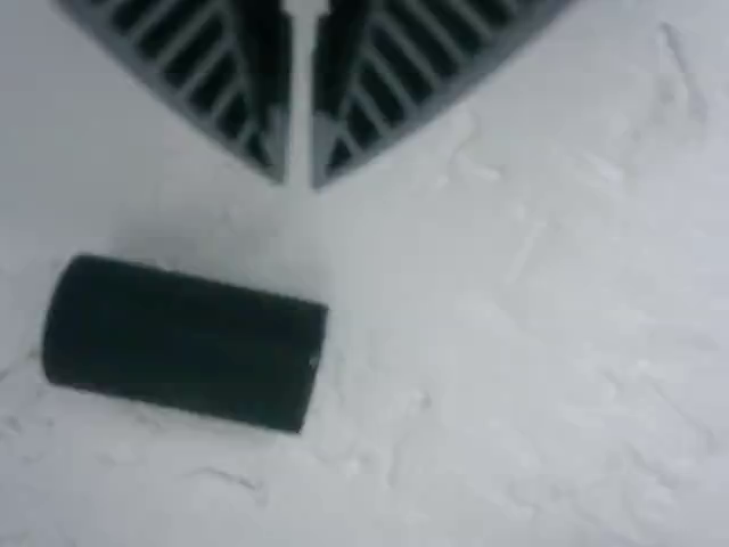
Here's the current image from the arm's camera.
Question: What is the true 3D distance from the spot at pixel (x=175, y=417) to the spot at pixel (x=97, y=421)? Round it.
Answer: Around 2 centimetres, point to point.

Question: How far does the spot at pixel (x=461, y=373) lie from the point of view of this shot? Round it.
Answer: Close to 15 centimetres.

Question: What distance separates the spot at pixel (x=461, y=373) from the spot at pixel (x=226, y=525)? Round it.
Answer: 8 centimetres or so.

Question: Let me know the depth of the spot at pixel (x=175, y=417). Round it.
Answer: Somewhere near 15 centimetres.

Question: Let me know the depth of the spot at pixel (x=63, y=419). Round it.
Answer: Around 15 centimetres.

